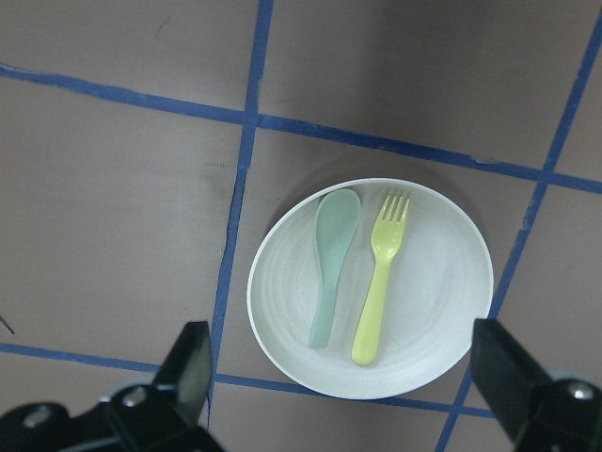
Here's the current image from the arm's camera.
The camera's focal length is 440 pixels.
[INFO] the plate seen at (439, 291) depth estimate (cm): 38.5
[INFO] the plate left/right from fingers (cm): right: 9.8
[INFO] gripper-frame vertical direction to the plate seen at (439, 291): down
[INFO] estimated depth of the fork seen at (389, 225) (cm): 35.2
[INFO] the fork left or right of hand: right
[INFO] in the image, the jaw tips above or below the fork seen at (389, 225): below
